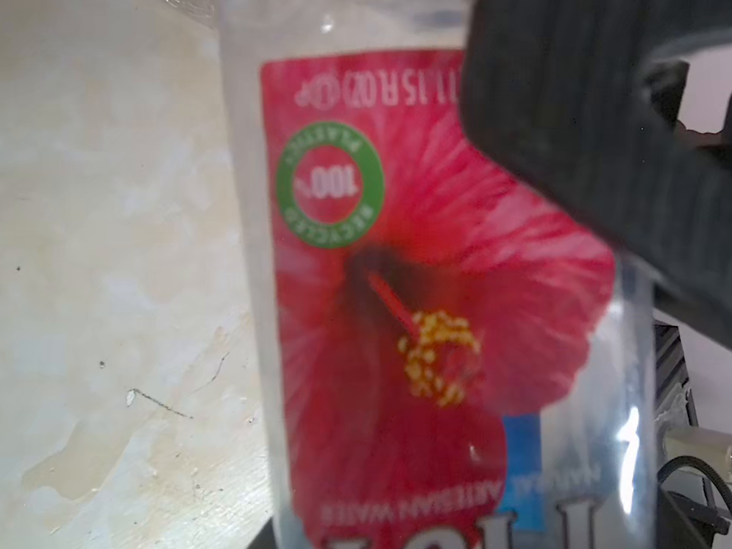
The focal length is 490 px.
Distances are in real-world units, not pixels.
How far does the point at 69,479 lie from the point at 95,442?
1.6 cm

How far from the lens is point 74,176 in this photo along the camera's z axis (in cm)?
27.7

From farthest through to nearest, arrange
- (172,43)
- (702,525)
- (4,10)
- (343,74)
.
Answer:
(702,525) → (172,43) → (4,10) → (343,74)

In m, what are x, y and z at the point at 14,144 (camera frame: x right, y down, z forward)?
(-0.159, -0.059, 0.265)

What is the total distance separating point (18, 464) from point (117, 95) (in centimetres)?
16.9

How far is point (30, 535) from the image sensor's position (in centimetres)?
27.3

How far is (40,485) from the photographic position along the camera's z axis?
0.274 meters

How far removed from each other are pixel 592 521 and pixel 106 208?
11.11 inches

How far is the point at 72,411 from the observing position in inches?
11.01

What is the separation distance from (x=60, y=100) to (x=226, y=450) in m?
0.193

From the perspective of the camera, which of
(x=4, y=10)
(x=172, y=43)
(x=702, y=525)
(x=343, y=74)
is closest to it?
(x=343, y=74)

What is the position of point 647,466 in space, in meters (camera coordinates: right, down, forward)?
(0.035, 0.022, 0.058)

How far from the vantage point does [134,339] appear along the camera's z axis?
0.959ft

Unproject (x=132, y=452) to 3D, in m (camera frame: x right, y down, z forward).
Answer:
(-0.113, 0.082, 0.293)

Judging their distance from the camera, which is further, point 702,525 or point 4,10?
point 702,525

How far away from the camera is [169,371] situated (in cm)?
30.1

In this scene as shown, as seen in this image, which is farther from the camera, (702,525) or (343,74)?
(702,525)

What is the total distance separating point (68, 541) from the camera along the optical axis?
28.0 centimetres

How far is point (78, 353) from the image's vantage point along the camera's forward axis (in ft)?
0.919

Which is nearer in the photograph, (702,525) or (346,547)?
(346,547)

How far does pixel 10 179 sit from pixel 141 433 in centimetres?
13.1

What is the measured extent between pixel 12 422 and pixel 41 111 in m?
0.135

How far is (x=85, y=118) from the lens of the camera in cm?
27.9
